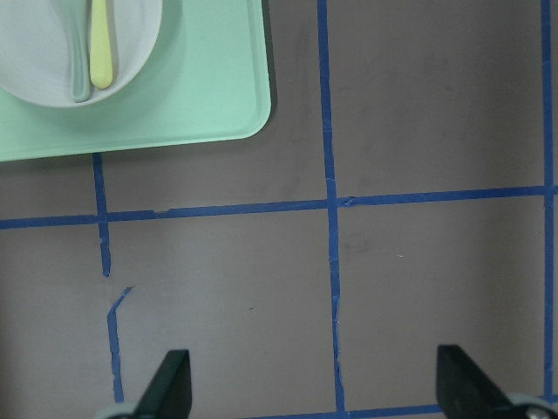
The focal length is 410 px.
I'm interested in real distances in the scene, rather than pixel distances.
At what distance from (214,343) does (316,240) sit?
159mm

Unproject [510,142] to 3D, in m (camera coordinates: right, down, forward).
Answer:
(0.248, -0.074, 0.434)

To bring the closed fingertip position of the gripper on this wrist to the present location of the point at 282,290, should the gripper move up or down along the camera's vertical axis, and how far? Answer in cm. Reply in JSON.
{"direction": "down", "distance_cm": 2.9}

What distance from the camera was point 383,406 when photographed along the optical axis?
45.6 cm

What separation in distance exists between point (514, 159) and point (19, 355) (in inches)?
22.82

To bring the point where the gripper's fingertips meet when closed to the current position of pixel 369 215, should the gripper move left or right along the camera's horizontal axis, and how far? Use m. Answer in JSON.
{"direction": "right", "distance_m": 0.084}

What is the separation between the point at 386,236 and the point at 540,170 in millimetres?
182

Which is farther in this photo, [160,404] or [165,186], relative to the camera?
[165,186]

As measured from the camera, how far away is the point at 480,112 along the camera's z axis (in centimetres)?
43.1

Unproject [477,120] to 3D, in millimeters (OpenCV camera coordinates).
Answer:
(210, -97, 431)

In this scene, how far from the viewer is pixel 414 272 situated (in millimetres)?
444

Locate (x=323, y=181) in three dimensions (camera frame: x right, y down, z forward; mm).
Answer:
(47, -32, 433)

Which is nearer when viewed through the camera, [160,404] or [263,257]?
[160,404]

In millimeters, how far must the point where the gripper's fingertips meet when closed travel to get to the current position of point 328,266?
283

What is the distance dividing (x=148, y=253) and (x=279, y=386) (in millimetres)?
206

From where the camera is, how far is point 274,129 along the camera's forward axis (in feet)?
1.401

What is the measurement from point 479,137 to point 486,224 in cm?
9.5

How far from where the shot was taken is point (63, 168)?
1.397ft

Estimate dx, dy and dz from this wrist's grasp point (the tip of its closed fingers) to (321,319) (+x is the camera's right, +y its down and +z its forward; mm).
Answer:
(33, 62, 285)

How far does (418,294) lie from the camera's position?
1.464ft

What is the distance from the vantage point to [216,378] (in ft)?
1.470

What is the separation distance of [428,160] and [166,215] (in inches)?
11.26

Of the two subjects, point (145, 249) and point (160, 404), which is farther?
point (145, 249)

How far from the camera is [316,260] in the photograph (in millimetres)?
440

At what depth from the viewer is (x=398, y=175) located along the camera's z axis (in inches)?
17.10
